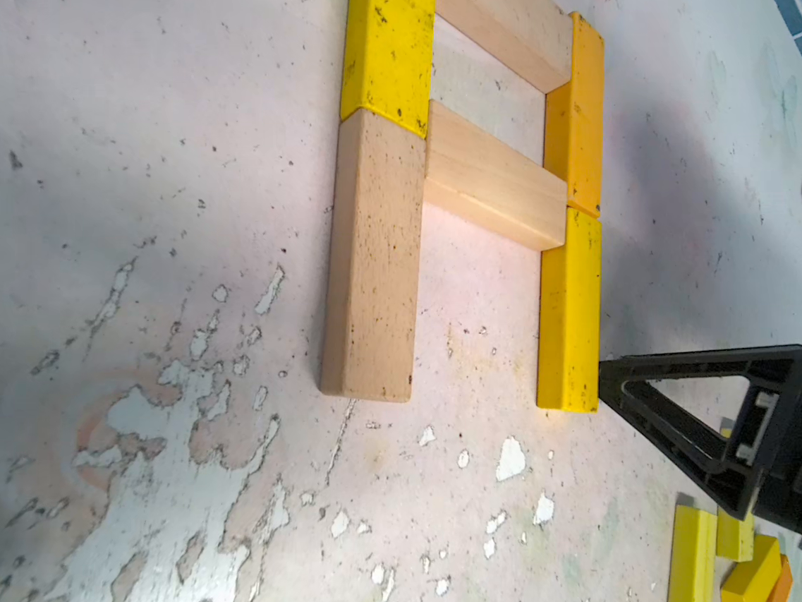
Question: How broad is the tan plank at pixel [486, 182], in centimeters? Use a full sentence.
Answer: To fit around the tan plank at pixel [486, 182], the fingers should spread 3.4 centimeters.

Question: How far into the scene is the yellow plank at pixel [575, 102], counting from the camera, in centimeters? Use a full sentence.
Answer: From the lens, the yellow plank at pixel [575, 102] is about 23.0 centimeters away.

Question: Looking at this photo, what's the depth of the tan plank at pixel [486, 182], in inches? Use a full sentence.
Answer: In this image, the depth of the tan plank at pixel [486, 182] is roughly 7.5 inches.

